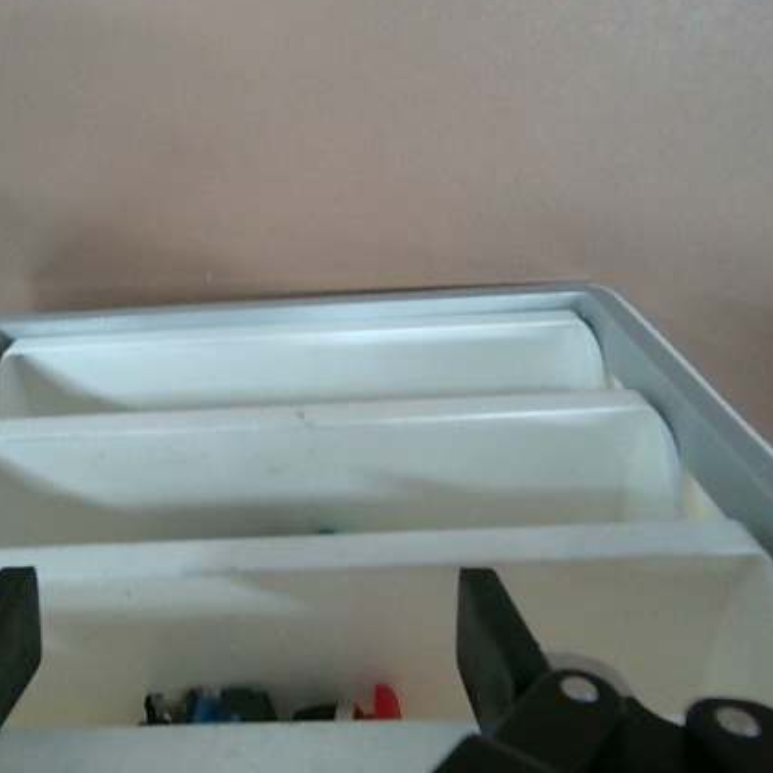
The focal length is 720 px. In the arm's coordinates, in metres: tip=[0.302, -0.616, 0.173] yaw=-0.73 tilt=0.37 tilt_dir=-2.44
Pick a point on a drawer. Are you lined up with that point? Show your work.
Drawer: at (309, 441)
Going straight down, the gripper lands at: (250, 608)
Offset right in the image ≈ 0.011 m
Offset up in the image ≈ -0.013 m (measured in the arm's xy plane; from this camera angle, the point appears above the landing spot)
Image right, in the arm's axes = (cos(yaw), sin(yaw)) = (cos(-0.73), sin(-0.73)) = (0.745, -0.667)
Image up, in the arm's axes = (-sin(yaw), cos(yaw)) = (0.667, 0.745)
Move = offset right · image right + offset up · image up = 0.011 · (0.745, -0.667) + (-0.013) · (0.667, 0.745) = (0.000, -0.017) m
New position = tip + move = (0.302, -0.616) + (0.000, -0.017) = (0.302, -0.633) m
Distance to move = √(0.000² + (-0.017)²) = 0.017 m
Lined up (within 0.02 m)? 0.017 < 0.02, so yes
